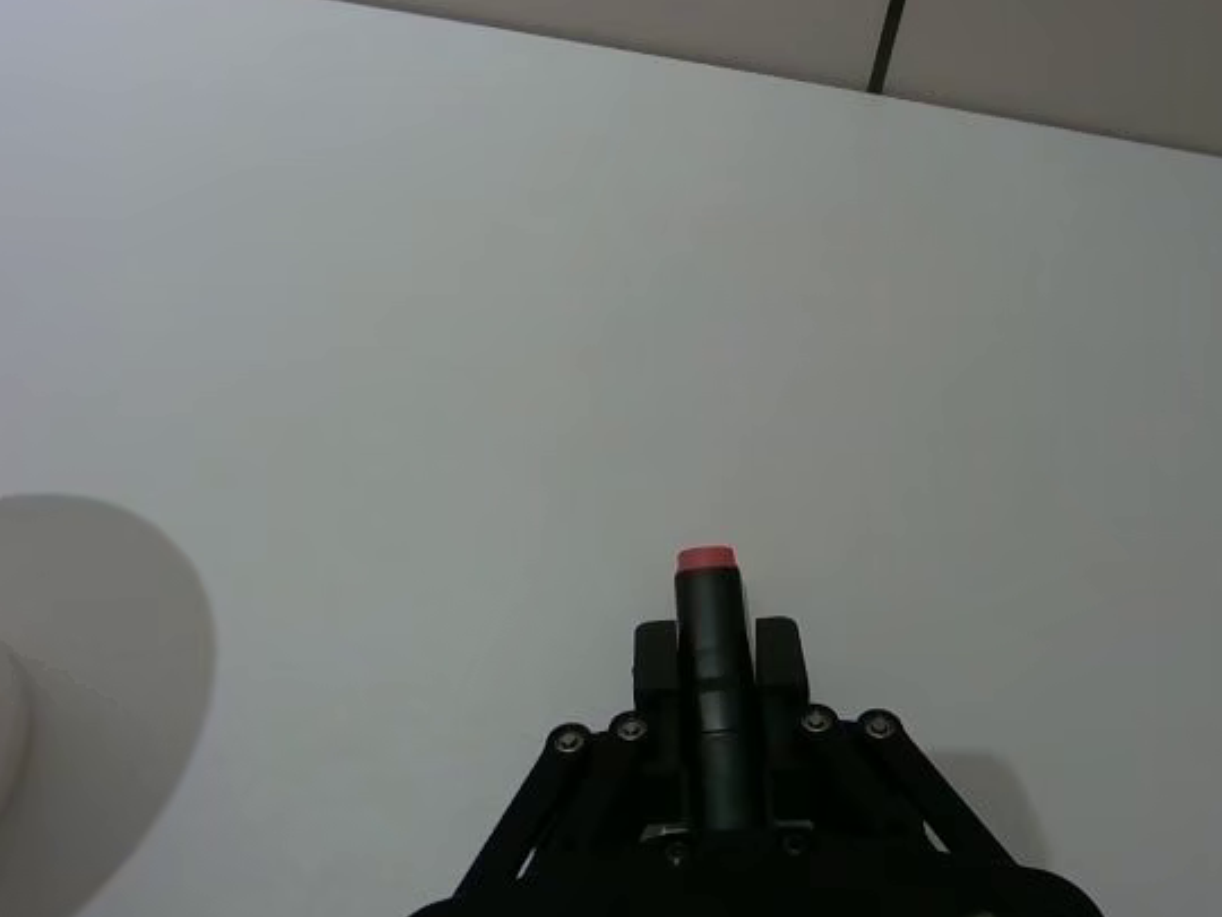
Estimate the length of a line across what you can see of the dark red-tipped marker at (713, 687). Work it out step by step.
Physical span ≈ 1.2 cm
Opposite edges: (684, 691), (751, 684)
Span in the image = √((751 - 684)² + (691 - 684)²) = 67 px
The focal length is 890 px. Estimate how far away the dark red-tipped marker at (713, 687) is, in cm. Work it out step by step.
Depth = focal length · physical span / span in the image = 890 · 1.2 / 67 = 15.9 cm
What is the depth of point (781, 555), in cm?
20.4
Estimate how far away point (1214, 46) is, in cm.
25.6
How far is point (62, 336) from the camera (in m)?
0.23
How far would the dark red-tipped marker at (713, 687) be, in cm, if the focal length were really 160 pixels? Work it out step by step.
Depth = focal length · physical span / span in the image = 160 · 1.2 / 67 = 2.9 cm
